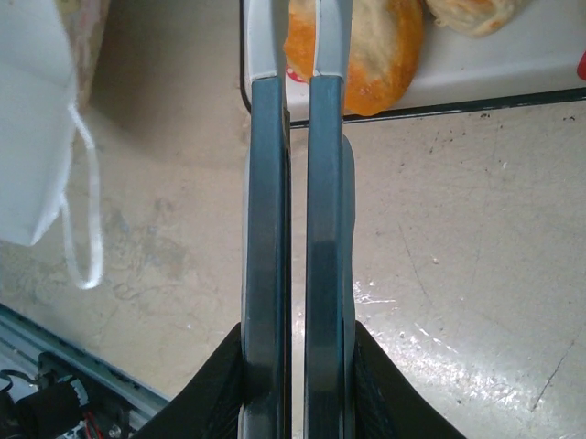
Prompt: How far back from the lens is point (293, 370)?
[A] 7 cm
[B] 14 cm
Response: [A] 7 cm

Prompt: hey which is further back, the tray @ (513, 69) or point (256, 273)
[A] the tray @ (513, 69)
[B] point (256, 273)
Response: [A] the tray @ (513, 69)

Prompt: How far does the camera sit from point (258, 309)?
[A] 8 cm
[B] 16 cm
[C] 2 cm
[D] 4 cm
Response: [A] 8 cm

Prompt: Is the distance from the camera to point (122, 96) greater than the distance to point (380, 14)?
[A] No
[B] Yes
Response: [B] Yes

